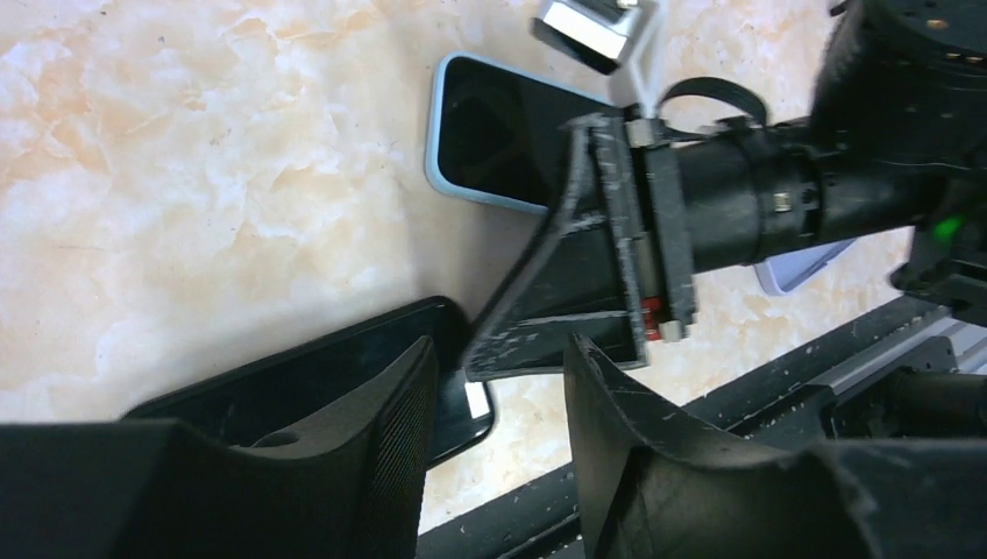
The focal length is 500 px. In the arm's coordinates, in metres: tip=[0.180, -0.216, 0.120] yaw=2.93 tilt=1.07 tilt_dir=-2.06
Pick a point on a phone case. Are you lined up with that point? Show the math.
Phone case: pixel (451, 189)
Where the gripper would land if lowered vertically: (400, 346)
Offset right in the image ~ 0.019 m
Offset up in the image ~ 0.078 m
Image right, in the arm's axes = (cos(yaw), sin(yaw)) = (cos(2.93), sin(2.93)) = (-0.978, 0.210)
Image up, in the arm's axes = (-sin(yaw), cos(yaw)) = (-0.210, -0.978)
Move = offset right * image right + offset up * image up = 0.019 * (-0.978, 0.210) + 0.078 * (-0.210, -0.978) = (-0.035, -0.072) m
Target = tip + move = (0.180, -0.216) + (-0.035, -0.072) = (0.145, -0.288) m
Length of the move = sqrt((-0.035)**2 + (-0.072)**2) = 0.080 m
Lined up (within 0.02 m)? 0.080 >= 0.02, so no
